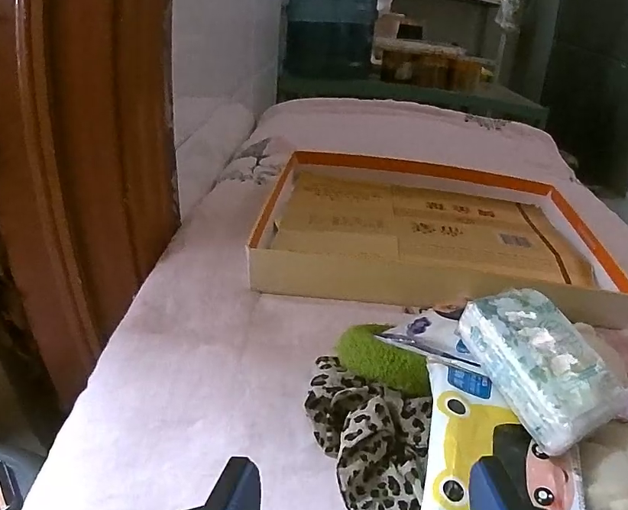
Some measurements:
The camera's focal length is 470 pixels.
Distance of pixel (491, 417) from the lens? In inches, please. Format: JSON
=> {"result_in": 7.1}
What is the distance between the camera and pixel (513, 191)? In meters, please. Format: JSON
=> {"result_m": 0.502}
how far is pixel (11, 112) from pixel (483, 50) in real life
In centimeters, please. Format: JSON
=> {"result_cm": 261.2}
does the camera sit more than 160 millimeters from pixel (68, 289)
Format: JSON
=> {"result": true}
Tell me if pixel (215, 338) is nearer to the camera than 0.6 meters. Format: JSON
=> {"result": true}
